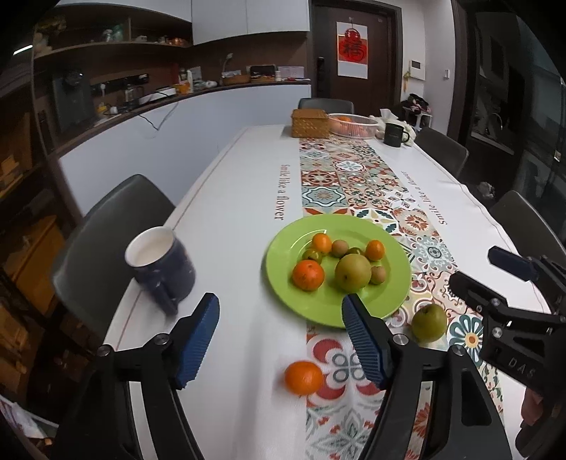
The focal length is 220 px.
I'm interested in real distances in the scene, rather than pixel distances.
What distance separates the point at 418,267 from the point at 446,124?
6.439 feet

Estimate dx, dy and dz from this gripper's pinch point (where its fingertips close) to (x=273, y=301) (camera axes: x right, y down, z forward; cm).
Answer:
(-0.9, 4.7, 15.6)

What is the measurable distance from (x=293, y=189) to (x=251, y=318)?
336mm

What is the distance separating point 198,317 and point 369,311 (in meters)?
0.221

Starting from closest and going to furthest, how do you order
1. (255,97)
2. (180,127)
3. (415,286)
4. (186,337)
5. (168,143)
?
(186,337) → (415,286) → (168,143) → (180,127) → (255,97)

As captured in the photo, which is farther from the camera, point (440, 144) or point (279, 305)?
point (440, 144)

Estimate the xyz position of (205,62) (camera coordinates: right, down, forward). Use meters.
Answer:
(-0.754, -1.794, 1.544)

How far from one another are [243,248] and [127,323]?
0.233 meters

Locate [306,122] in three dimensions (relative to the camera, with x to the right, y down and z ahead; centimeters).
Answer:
(10.7, -48.6, 80.2)

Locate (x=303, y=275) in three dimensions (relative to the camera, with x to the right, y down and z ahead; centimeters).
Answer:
(2.9, 4.4, 27.1)

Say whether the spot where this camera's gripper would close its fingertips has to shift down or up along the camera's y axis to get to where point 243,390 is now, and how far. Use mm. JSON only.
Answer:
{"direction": "down", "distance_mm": 131}

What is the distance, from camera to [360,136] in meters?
0.853

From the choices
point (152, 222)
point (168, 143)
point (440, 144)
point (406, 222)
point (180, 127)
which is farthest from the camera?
point (180, 127)

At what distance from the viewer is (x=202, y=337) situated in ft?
0.300

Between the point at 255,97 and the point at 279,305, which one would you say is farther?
the point at 255,97

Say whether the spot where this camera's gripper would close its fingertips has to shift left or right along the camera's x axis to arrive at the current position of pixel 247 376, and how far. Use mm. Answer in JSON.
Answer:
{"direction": "left", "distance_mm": 37}

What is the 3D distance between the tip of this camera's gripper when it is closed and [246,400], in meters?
0.155

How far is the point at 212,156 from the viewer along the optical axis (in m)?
1.769

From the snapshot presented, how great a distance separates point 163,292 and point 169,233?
8.4cm

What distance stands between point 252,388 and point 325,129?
0.913 m

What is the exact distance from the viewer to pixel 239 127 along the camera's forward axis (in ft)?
5.908

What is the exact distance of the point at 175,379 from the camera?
5.9 cm

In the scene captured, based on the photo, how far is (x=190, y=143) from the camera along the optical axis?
4.494ft

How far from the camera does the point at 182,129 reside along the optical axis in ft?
4.021

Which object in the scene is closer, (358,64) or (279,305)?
(279,305)

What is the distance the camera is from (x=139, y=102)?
36.16 inches

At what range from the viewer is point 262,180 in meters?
0.552
